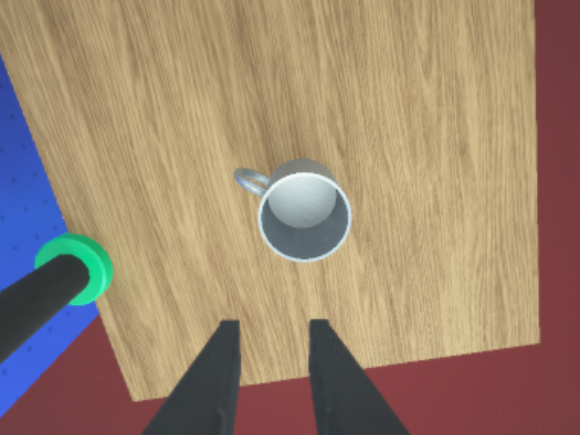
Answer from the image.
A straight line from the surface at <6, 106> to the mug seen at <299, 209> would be 635 millimetres long.
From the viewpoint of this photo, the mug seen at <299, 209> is 424 millimetres away.
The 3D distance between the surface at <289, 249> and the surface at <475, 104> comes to 255 millimetres.
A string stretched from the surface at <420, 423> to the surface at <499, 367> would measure 433 millimetres.
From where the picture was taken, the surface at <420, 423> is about 1669 millimetres away.
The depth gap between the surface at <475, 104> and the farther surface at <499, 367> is 1184 millimetres.
